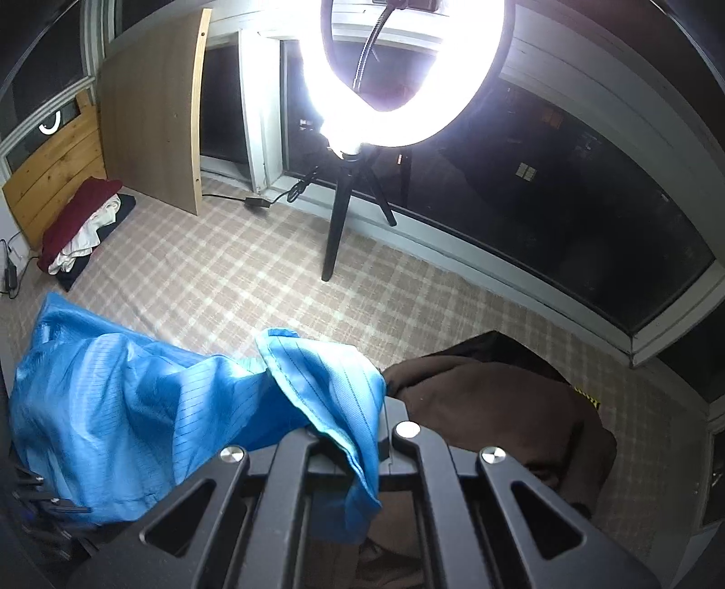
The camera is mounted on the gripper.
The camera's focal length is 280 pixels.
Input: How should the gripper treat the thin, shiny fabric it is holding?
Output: Grip gently and avoid snagging.
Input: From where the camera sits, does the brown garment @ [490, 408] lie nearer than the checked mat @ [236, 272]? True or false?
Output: true
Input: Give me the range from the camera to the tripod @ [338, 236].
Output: 0.390 meters
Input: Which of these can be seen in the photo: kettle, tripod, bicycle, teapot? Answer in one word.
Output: Tripod
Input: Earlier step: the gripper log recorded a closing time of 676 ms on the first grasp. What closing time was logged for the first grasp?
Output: 676 ms
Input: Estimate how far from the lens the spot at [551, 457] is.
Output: 0.183 meters
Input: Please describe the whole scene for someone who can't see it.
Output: A gripper is holding a piece of blue striped fabric above a checked surface, with a brown garment lying to the right. A lit ring light on a black tripod stands near dark windows with white frames. A small pile of red, white and dark cloth sits by some wooden boards on the left.
